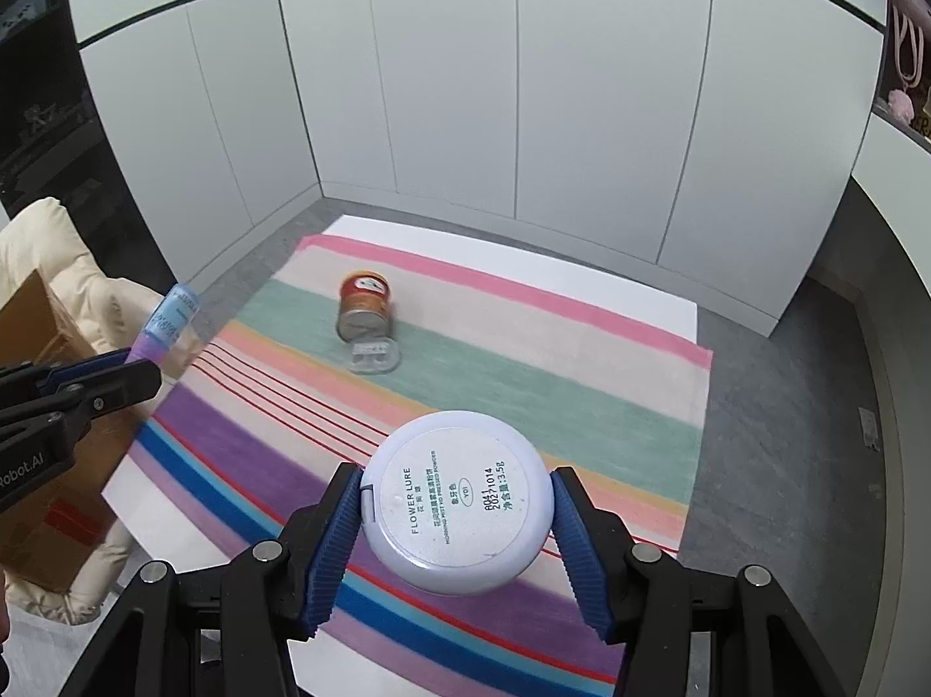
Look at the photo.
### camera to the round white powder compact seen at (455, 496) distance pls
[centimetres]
10.5 cm or so.

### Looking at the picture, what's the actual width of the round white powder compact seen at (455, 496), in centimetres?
About 5.3 cm, judging by the image.

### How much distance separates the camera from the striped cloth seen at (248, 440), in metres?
0.361 m.

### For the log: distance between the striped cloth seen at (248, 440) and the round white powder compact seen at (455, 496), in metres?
That's roughly 0.330 m.

